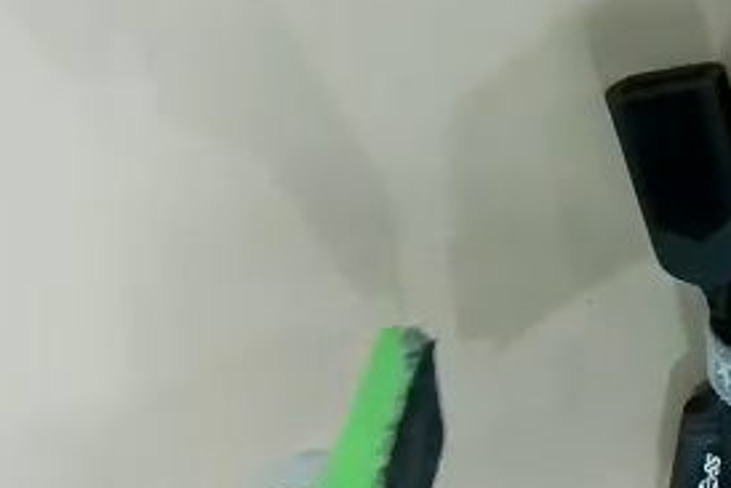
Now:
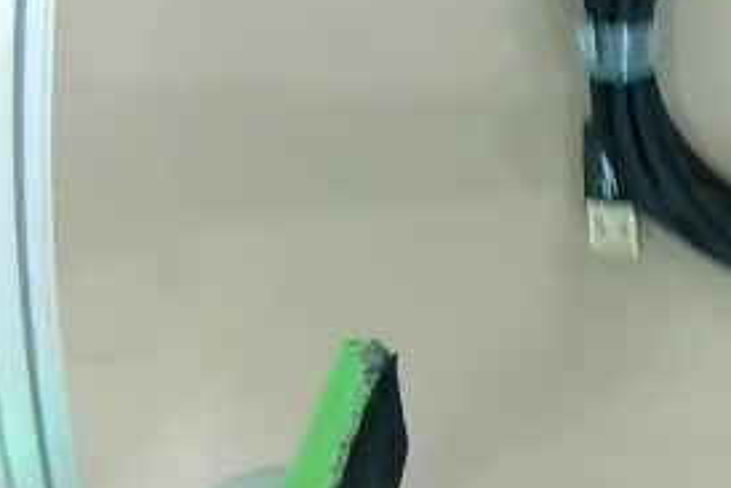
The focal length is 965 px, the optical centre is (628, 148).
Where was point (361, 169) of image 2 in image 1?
out of view
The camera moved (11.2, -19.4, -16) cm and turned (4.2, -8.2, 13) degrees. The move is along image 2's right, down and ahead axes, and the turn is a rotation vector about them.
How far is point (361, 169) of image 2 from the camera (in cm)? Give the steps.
In image 1: out of view, so can't triangulate
Depth ≈ 23.2 cm
